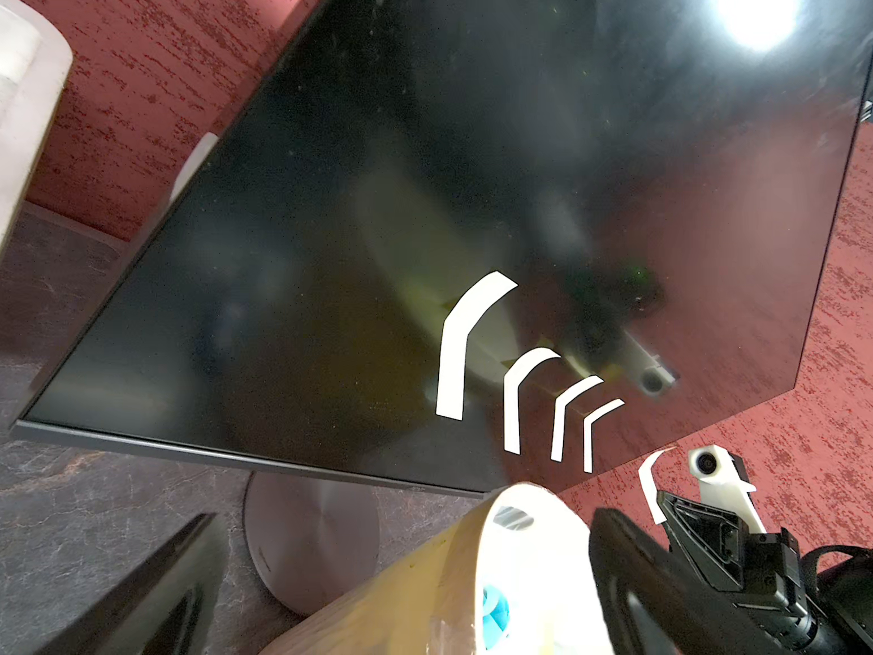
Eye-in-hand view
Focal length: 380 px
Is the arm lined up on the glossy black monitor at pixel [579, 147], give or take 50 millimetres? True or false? false
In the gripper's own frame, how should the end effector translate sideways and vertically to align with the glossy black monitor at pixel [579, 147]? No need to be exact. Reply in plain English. In the gripper frame, pointing the fingers straight at the glossy black monitor at pixel [579, 147] calls for a shift of 60 millimetres right and 76 millimetres up.
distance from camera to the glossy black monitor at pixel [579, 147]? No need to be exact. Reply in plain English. The glossy black monitor at pixel [579, 147] sits about 135 millimetres away.
